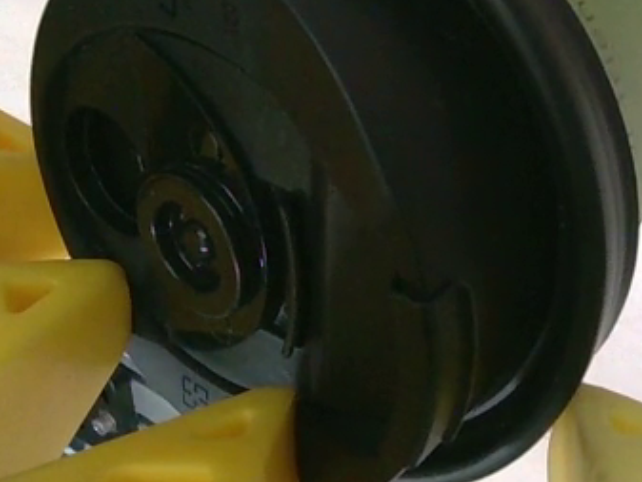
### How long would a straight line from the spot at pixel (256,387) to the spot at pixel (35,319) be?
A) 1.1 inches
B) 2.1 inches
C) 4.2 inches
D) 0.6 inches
A

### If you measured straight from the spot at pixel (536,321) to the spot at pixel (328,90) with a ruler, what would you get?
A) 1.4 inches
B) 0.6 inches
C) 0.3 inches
A

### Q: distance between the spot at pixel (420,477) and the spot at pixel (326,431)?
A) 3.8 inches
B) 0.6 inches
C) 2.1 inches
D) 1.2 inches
B

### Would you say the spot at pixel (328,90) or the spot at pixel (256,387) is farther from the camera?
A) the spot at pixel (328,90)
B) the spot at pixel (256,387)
B

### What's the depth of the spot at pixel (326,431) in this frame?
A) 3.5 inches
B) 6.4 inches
A

